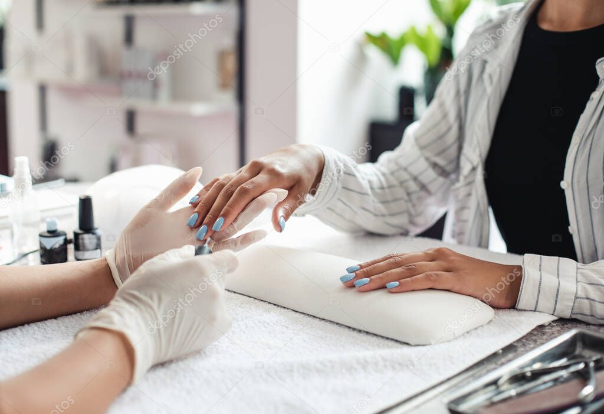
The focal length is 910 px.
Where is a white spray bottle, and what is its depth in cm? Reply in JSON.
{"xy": [23, 211], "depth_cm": 115.8}
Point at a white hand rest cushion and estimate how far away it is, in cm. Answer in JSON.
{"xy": [349, 304], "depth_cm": 93.3}
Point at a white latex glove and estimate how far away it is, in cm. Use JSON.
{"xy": [173, 228], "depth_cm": 100.3}
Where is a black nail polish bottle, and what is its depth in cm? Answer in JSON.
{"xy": [86, 232], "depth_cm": 109.3}
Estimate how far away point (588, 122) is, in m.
1.111
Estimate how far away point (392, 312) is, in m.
0.908
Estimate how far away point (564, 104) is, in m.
1.190
